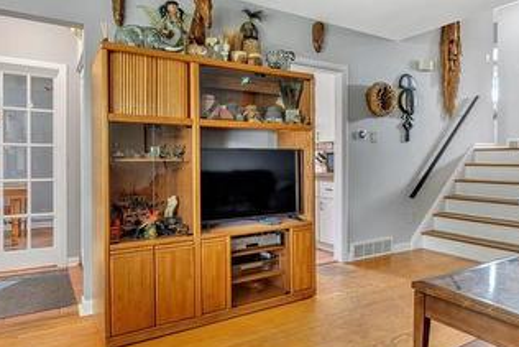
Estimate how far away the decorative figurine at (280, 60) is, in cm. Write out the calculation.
Edge pixels: (265, 59), (295, 59)
True size: about 24.7 cm
Apparent size = 295 - 265 = 30 px
Focal length: about 380 px
Depth = focal length * true size / apparent size = 380 * 24.7 / 30 = 312.9 cm
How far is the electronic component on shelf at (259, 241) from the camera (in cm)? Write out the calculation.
Edge pixels: (231, 245), (282, 238)
True size: about 39.7 cm
Apparent size = sqrt((282 - 231)^2 + (245 - 238)^2) = 51 px
Depth = focal length * true size / apparent size = 380 * 39.7 / 51 = 295.8 cm
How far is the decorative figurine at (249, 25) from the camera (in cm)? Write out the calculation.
Edge pixels: (248, 8), (244, 47)
True size: about 33.6 cm
Apparent size = sqrt((248 - 244)^2 + (47 - 8)^2) = 39 px
Depth = focal length * true size / apparent size = 380 * 33.6 / 39 = 327.4 cm
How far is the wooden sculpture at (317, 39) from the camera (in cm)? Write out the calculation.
Edge pixels: (318, 21), (318, 53)
True size: about 31.7 cm
Apparent size = 53 - 21 = 32 px
Depth = focal length * true size / apparent size = 380 * 31.7 / 32 = 376.4 cm
